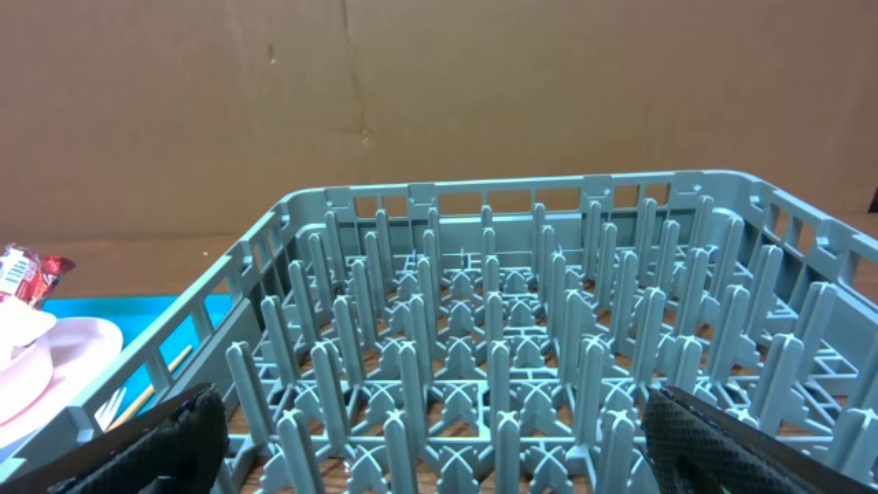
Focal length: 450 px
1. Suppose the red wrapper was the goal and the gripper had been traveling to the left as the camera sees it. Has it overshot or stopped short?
stopped short
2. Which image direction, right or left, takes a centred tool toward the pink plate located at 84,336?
left
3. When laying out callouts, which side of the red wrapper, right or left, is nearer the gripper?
right
